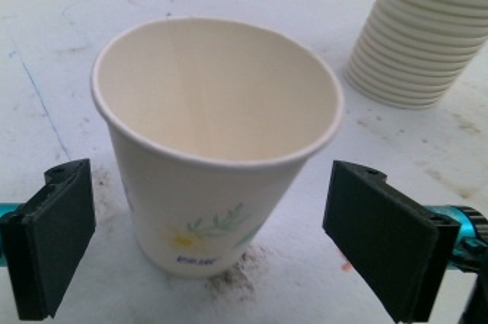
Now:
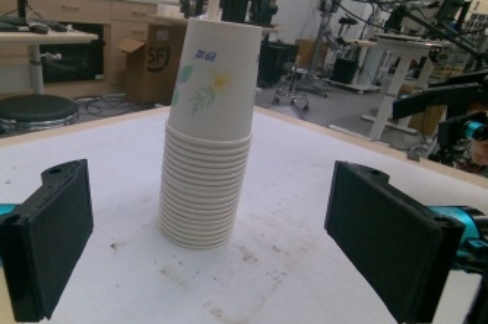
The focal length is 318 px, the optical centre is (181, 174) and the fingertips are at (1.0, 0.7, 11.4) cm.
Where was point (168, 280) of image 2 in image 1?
[368, 132]
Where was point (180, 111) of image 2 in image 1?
out of view
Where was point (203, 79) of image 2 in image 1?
out of view
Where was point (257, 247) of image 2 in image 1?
[478, 118]
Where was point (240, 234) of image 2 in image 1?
[451, 101]
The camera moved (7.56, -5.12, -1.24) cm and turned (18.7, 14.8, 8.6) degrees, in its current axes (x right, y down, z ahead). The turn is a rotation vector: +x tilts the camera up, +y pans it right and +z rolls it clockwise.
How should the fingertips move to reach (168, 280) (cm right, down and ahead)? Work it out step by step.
Same point in image 1: (368, 132)
Lens distortion: small
With the camera's turn undone = (368, 132) rotated by (-18.7, -14.8, -8.6) degrees = (270, 217)
Parallax in x = 270 - 168 = 102 px
Pixels from centre = 270 - 181 = 89 px
Depth = (focal length * move right - pixels from centre * move ahead) / parallax = (318 * 7.56 - 89 * (-1.24)) / 102 = (2404.08 - (-110.36)) / 102 = 2514.44 / 102 = 24.7 cm
Right of the camera = (x - centre x) * depth / focal length = (168 - 181) * 24.7 / 318 = -1.0 cm
Down from the camera = (y - centre y) * depth / focal length = (280 - 174) * 24.7 / 318 = 8.2 cm
Offset = (right, down, depth) - fingertips = (-1.0, 8.2, 24.7) - (1.0, 0.7, 11.4) = (-2.0, 7.5, 13.3) cm
Between the fingers? no
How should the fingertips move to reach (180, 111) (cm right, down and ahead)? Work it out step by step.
Same point in image 1: out of view, so can't triangulate
Depth ≈ 23.6 cm
Right of the camera = (x - centre x) * depth / focal length = (180 - 181) * 23.6 / 318 = -0.1 cm
Down from the camera = (y - centre y) * depth / focal length = (111 - 174) * 23.6 / 318 = -4.7 cm
Offset = (right, down, depth) - fingertips = (-0.1, -4.7, 23.6) - (1.0, 0.7, 11.4) = (-1.1, -5.4, 12.2) cm
Between the fingers? no
